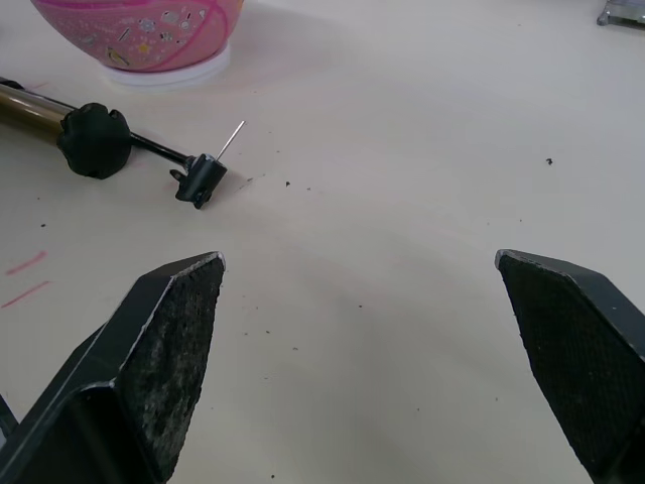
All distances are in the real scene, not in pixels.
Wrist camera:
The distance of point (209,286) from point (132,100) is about 296 millimeters.
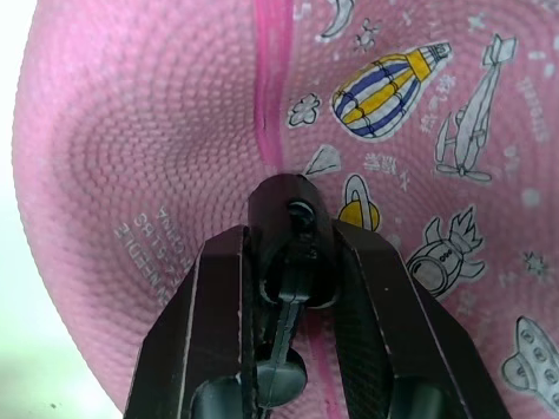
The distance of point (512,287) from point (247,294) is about 47 millimeters.
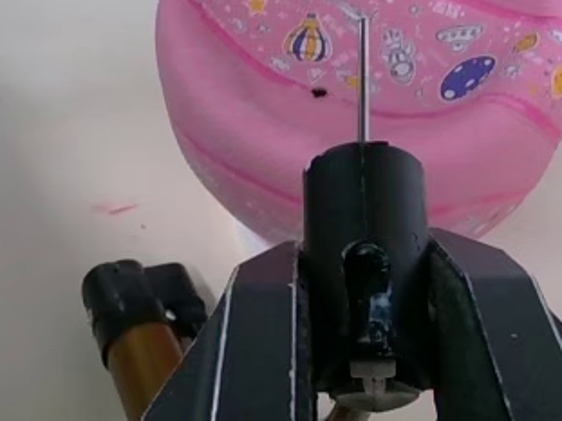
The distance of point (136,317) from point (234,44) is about 107 millimeters.
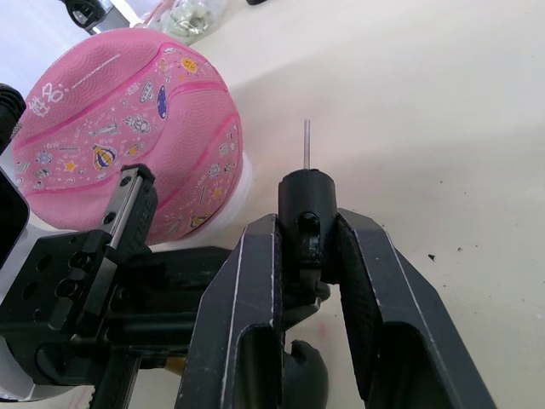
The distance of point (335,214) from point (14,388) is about 125 millimeters.
